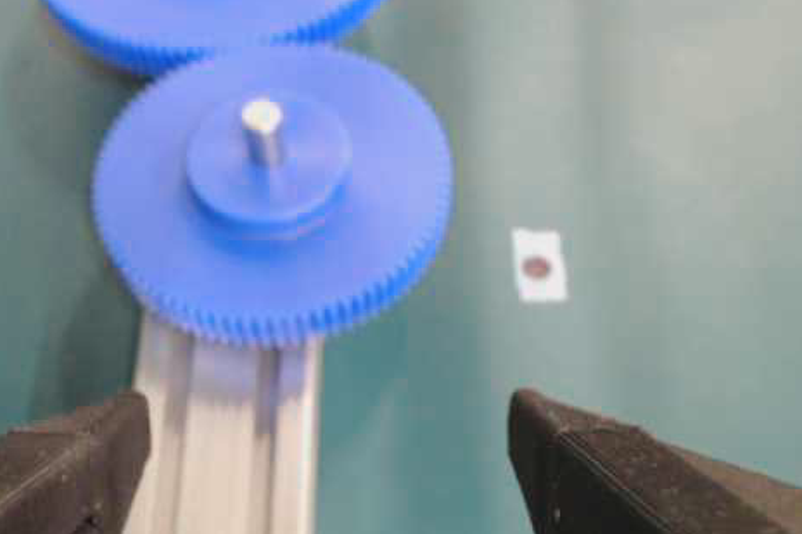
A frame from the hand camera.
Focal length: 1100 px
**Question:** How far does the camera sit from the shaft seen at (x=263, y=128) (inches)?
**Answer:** 13.7

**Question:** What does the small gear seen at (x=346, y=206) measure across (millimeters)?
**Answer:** 121

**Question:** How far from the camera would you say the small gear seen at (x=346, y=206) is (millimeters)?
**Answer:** 365

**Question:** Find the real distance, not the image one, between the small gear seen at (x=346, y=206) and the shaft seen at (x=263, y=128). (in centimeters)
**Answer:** 3.8

